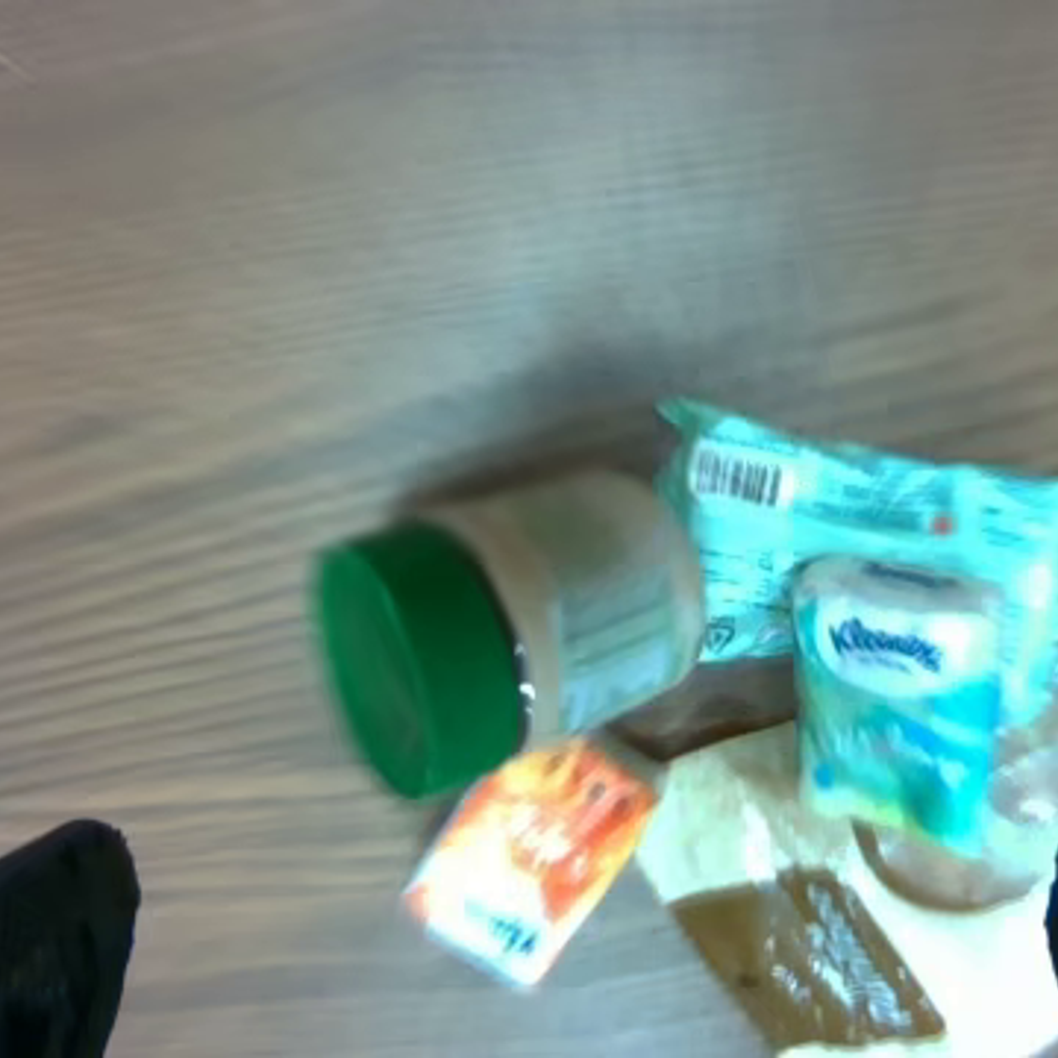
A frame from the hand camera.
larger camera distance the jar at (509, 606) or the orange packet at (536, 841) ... The orange packet
